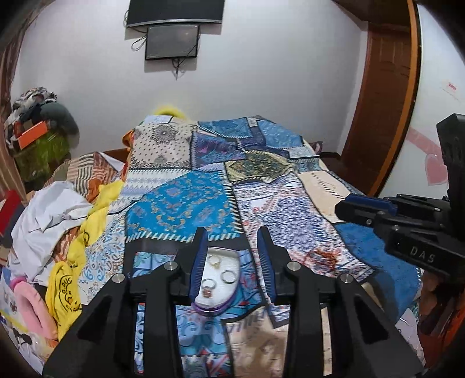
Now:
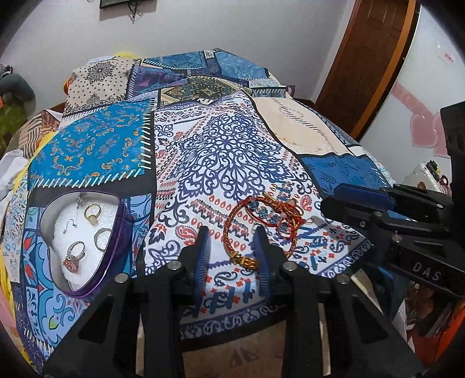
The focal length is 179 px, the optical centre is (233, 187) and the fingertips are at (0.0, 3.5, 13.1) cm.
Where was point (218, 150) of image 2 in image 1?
[291, 224]
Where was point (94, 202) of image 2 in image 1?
[211, 254]
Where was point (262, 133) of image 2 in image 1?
[312, 210]
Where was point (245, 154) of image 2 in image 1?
[305, 226]
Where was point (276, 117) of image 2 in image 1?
[317, 192]
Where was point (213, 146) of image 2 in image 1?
[288, 222]
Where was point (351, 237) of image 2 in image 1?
[362, 267]
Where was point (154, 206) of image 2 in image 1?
[253, 257]
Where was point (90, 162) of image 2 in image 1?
[192, 224]
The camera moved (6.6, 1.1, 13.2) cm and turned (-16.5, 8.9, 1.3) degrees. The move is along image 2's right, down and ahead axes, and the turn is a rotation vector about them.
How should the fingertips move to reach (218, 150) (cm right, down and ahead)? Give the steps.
In image 1: (291, 224)
Lens distortion: too large to triangulate
Depth by eye: about 16.8 cm
Right of the camera = (x - centre x) * depth / focal length = (218 - 233) * 16.8 / 179 = -1.4 cm
Down from the camera = (y - centre y) * depth / focal length = (150 - 187) * 16.8 / 179 = -3.5 cm
Offset = (right, down, depth) - fingertips = (-1.4, -3.5, 16.8) - (0.0, 3.5, 13.1) = (-1.4, -7.0, 3.7) cm
If I closed now, would that point be between the fingertips? no
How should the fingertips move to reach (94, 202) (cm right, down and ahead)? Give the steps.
In image 1: (211, 254)
Lens distortion: too large to triangulate
Depth by eye: about 13.2 cm
Right of the camera: about -13.1 cm
Down from the camera: about 1.4 cm
Offset = (right, down, depth) - fingertips = (-13.1, 1.4, 13.2) - (0.0, 3.5, 13.1) = (-13.1, -2.1, 0.1) cm
If I closed now, would that point be between the fingertips? no
